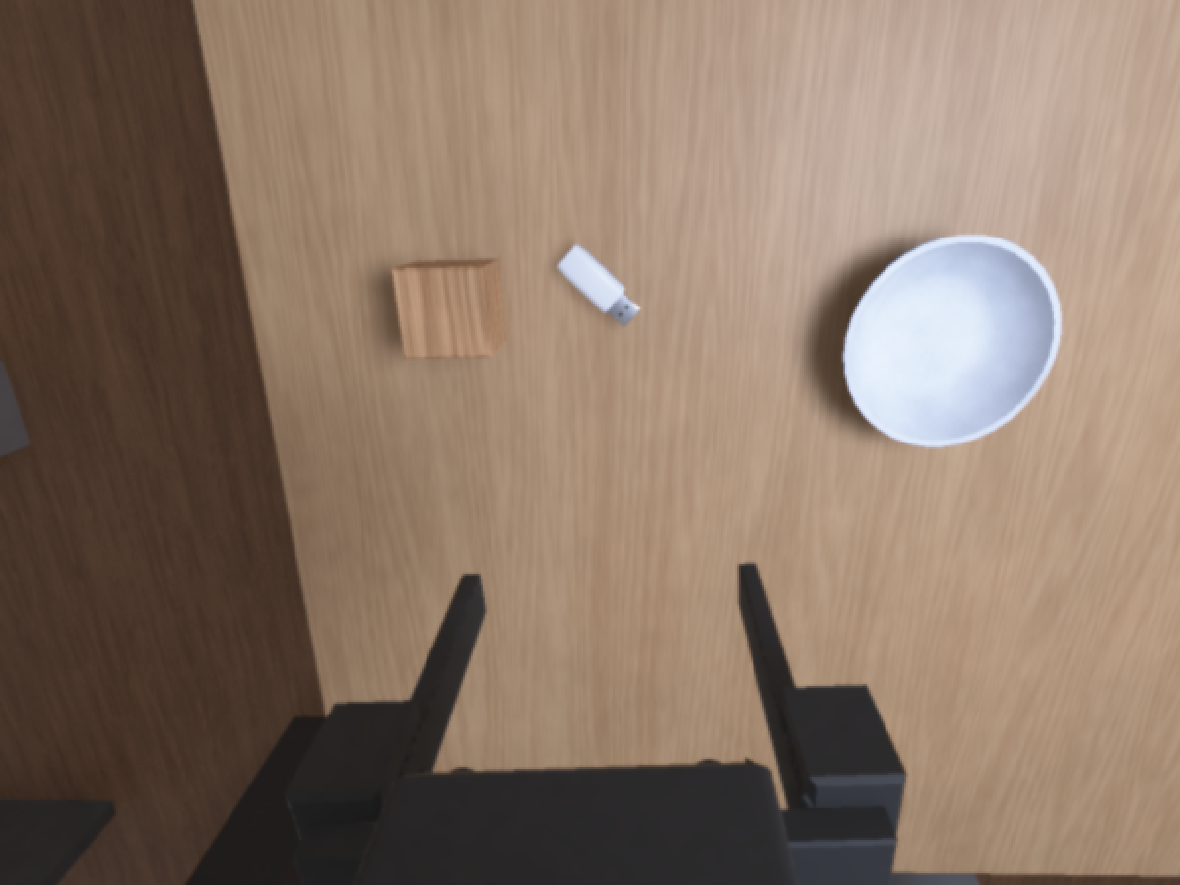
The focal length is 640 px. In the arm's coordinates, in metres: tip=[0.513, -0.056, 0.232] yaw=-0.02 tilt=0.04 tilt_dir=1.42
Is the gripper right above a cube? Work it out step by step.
Cube: at (450, 308)
Going straight down, the gripper lands at: (620, 382)
Gap right in the picture ≈ -0.073 m
Gap up in the picture ≈ 0.049 m
Picture right, in the arm's axes = (cos(yaw), sin(yaw)) = (cos(-0.02), sin(-0.02)) = (1.000, -0.020)
Picture up, in the arm's axes = (-sin(yaw), cos(yaw)) = (0.020, 1.000)
Move = gap right × picture right + gap up × picture up = -0.073 × (1.000, -0.020) + 0.049 × (0.020, 1.000) = (-0.072, 0.050) m
Target = tip + move = (0.513, -0.056) + (-0.072, 0.050) = (0.441, -0.006) m
Distance to move = √((-0.072)² + 0.050²) = 0.088 m
Lined up (within 0.02 m)? 0.088 ≥ 0.02, so no
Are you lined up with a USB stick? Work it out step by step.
USB stick: at (597, 284)
Going straight down, the gripper lands at: (620, 382)
Gap right in the picture ≈ -0.008 m
Gap up in the picture ≈ 0.052 m
Picture right, in the arm's axes = (cos(yaw), sin(yaw)) = (cos(-0.02), sin(-0.02)) = (1.000, -0.020)
Picture up, in the arm's axes = (-sin(yaw), cos(yaw)) = (0.020, 1.000)
Move = gap right × picture right + gap up × picture up = -0.008 × (1.000, -0.020) + 0.052 × (0.020, 1.000) = (-0.007, 0.052) m
Target = tip + move = (0.513, -0.056) + (-0.007, 0.052) = (0.506, -0.004) m
Distance to move = √((-0.007)² + 0.052²) = 0.052 m
Lined up (within 0.02 m)? 0.052 ≥ 0.02, so no
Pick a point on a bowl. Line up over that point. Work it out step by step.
Bowl: at (952, 340)
Going straight down, the gripper lands at: (620, 382)
Gap right in the picture ≈ 0.170 m
Gap up in the picture ≈ 0.014 m
Picture right, in the arm's axes = (cos(yaw), sin(yaw)) = (cos(-0.02), sin(-0.02)) = (1.000, -0.020)
Picture up, in the arm's axes = (-sin(yaw), cos(yaw)) = (0.020, 1.000)
Move = gap right × picture right + gap up × picture up = 0.170 × (1.000, -0.020) + 0.014 × (0.020, 1.000) = (0.170, 0.011) m
Target = tip + move = (0.513, -0.056) + (0.170, 0.011) = (0.683, -0.045) m
Distance to move = √(0.170² + 0.011²) = 0.170 m
Lined up before moving (within 0.02 m)? 0.170 ≥ 0.02, so no
